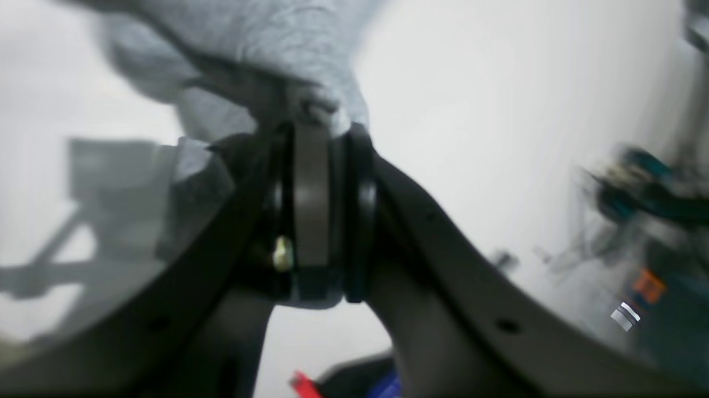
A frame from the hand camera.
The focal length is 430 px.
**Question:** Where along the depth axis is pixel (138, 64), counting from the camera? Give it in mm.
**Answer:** 205 millimeters.

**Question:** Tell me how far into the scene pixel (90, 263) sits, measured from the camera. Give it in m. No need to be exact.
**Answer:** 0.23 meters.

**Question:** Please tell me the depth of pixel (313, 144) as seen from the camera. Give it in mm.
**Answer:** 98 millimeters.

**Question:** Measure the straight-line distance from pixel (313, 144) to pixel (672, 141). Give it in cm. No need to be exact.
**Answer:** 64 centimeters.

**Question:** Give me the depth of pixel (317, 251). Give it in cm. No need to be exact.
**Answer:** 9 centimeters.

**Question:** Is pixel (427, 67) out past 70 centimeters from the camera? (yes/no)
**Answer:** No.

